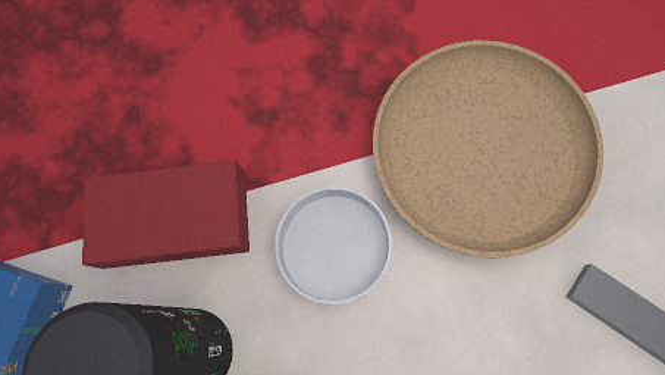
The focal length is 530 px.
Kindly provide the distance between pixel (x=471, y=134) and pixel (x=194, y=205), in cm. 18.7
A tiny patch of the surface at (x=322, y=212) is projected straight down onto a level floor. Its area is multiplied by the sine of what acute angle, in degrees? 90
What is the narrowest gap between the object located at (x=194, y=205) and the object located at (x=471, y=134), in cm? 8.8
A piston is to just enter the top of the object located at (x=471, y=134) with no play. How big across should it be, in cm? 13.9
